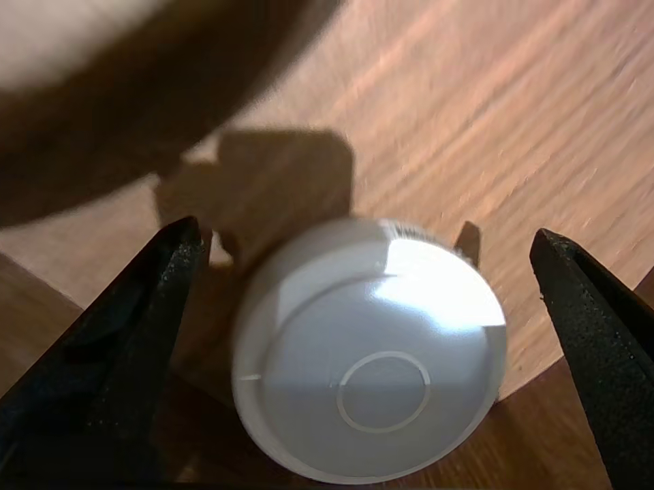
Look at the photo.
the spot at [389, 41] to the spot at [644, 163] dist (inches): 4.6
farther from viewpoint the spot at [364, 58] vs the spot at [644, 163]: spot at [644, 163]
camera-to-spot at [90, 70] distance (inches): 5.7
sensor-to-spot at [578, 127] distance (inches): 6.7
point-to-point distance the spot at [274, 94]–the spot at [578, 127] (inches): 4.6
lens-to-spot at [413, 62] distance (inches): 6.2
the spot at [274, 94] depth value (inches): 6.1
the spot at [389, 41] depth (from camera) (inches): 6.0
